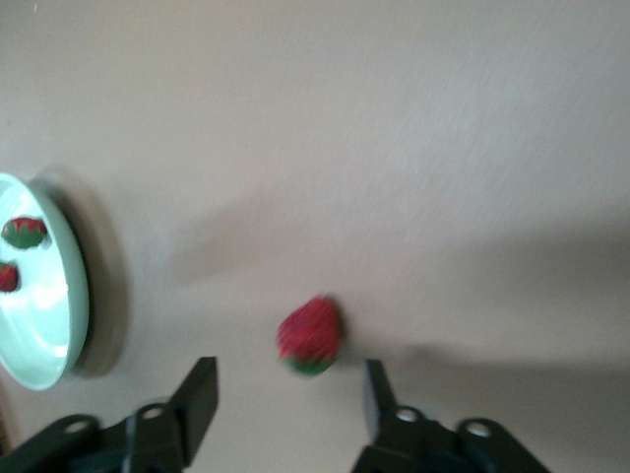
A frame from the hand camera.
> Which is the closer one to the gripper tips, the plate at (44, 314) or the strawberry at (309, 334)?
The strawberry.
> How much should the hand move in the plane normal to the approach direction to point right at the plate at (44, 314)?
Left 23.9 cm, down 3.2 cm.
